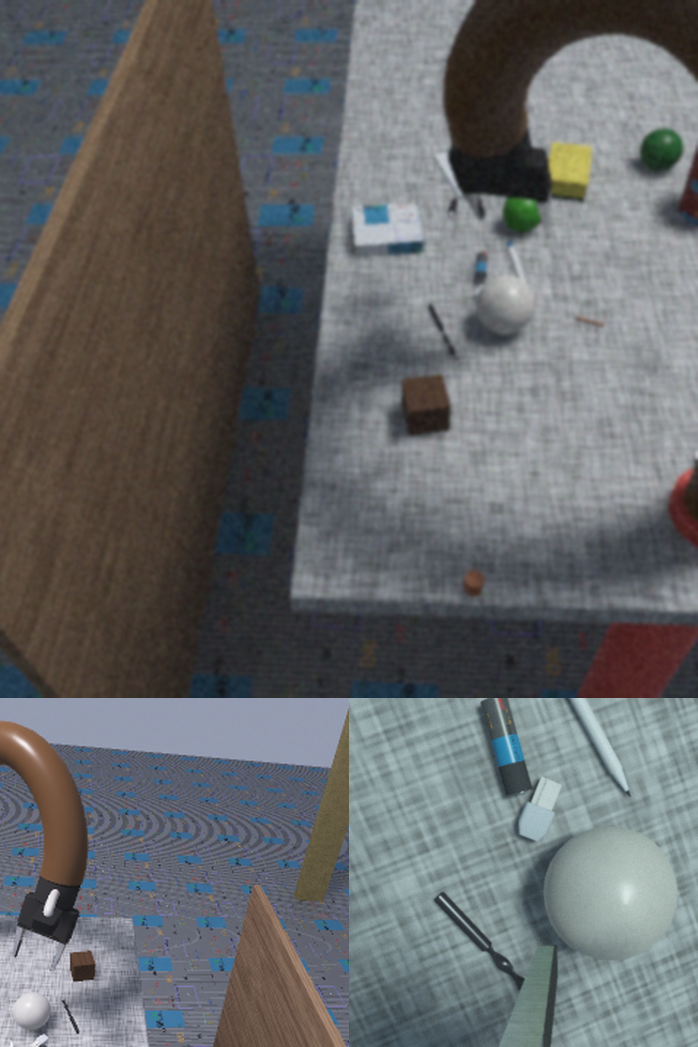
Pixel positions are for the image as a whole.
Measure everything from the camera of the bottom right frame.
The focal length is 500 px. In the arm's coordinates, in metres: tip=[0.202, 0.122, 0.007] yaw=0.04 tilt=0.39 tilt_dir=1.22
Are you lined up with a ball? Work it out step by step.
Ball: pixel (610, 893)
Going straight down, the gripper lands at: (613, 895)
Offset right in the picture ~ -0.002 m
Offset up in the picture ~ 0.000 m
Picture right, in the arm's axes = (cos(yaw), sin(yaw)) = (cos(0.04), sin(0.04)) = (0.999, 0.040)
Picture up, in the arm's axes = (-sin(yaw), cos(yaw)) = (-0.040, 0.999)
Move = offset right * picture right + offset up * picture up = -0.002 * (0.999, 0.040) + 0.000 * (-0.040, 0.999) = (-0.002, 0.000) m
Target = tip + move = (0.202, 0.122) + (-0.002, 0.000) = (0.200, 0.122) m
Length of the move = sqrt((-0.002)**2 + 0.000**2) = 0.002 m
Lined up (within 0.02 m)? 0.002 < 0.02, so yes
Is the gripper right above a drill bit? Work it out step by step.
Drill bit: pixel (476, 936)
Going straight down, the gripper lands at: (613, 895)
Offset right in the picture ~ -0.063 m
Offset up in the picture ~ -0.034 m
Picture right, in the arm's axes = (cos(yaw), sin(yaw)) = (cos(0.04), sin(0.04)) = (0.999, 0.040)
Picture up, in the arm's axes = (-sin(yaw), cos(yaw)) = (-0.040, 0.999)
Move = offset right * picture right + offset up * picture up = -0.063 * (0.999, 0.040) + (-0.034) * (-0.040, 0.999) = (-0.062, -0.036) m
Target = tip + move = (0.202, 0.122) + (-0.062, -0.036) = (0.140, 0.086) m
Length of the move = sqrt((-0.062)**2 + (-0.036)**2) = 0.072 m
Lined up (within 0.02 m)? 0.072 >= 0.02, so no
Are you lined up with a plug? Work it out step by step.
Plug: pixel (539, 811)
Going straight down, the gripper lands at: (613, 895)
Offset right in the picture ~ -0.031 m
Offset up in the picture ~ 0.034 m
Picture right, in the arm's axes = (cos(yaw), sin(yaw)) = (cos(0.04), sin(0.04)) = (0.999, 0.040)
Picture up, in the arm's axes = (-sin(yaw), cos(yaw)) = (-0.040, 0.999)
Move = offset right * picture right + offset up * picture up = -0.031 * (0.999, 0.040) + 0.034 * (-0.040, 0.999) = (-0.032, 0.033) m
Target = tip + move = (0.202, 0.122) + (-0.032, 0.033) = (0.170, 0.155) m
Length of the move = sqrt((-0.032)**2 + 0.033**2) = 0.046 m
Lined up (within 0.02 m)? 0.046 >= 0.02, so no
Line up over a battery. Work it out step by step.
Battery: pixel (506, 744)
Going straight down, the gripper lands at: (613, 895)
Offset right in the picture ~ -0.047 m
Offset up in the picture ~ 0.068 m
Picture right, in the arm's axes = (cos(yaw), sin(yaw)) = (cos(0.04), sin(0.04)) = (0.999, 0.040)
Picture up, in the arm's axes = (-sin(yaw), cos(yaw)) = (-0.040, 0.999)
Move = offset right * picture right + offset up * picture up = -0.047 * (0.999, 0.040) + 0.068 * (-0.040, 0.999) = (-0.050, 0.066) m
Target = tip + move = (0.202, 0.122) + (-0.050, 0.066) = (0.152, 0.188) m
Length of the move = sqrt((-0.050)**2 + 0.066**2) = 0.083 m
Lined up before the move (within 0.02 m)? 0.083 >= 0.02, so no
